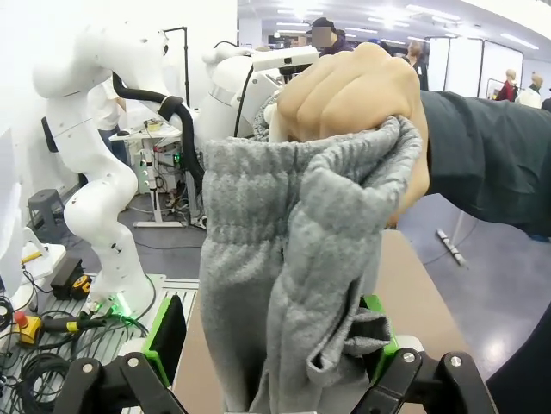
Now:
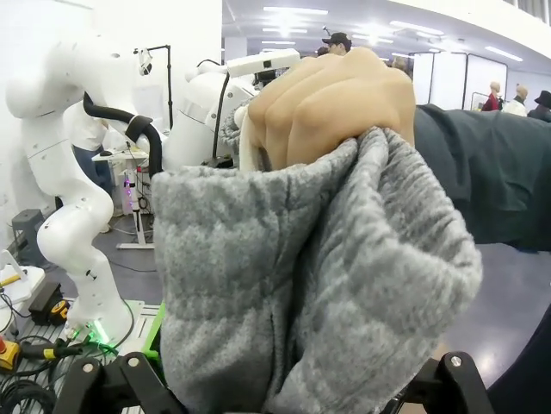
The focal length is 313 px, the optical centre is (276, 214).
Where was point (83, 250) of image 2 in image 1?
[110, 224]
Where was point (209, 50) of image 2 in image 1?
[225, 31]
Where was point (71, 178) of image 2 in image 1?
[97, 155]
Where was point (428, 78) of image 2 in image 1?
[444, 62]
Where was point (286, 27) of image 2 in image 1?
[301, 9]
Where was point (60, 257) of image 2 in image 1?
[87, 230]
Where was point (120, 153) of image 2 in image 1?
[138, 132]
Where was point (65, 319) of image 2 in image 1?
[87, 293]
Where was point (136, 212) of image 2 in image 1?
[153, 191]
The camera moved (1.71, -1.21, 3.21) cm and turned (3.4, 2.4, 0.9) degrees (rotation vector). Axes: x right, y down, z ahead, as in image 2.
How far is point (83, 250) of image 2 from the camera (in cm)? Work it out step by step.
Match in image 1: (110, 224)
Lens distortion: too large to triangulate
Depth by eye ≈ 60.9 cm
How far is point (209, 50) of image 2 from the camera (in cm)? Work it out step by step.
Match in image 1: (225, 31)
Lens distortion: too large to triangulate
Depth by eye ≈ 348.4 cm
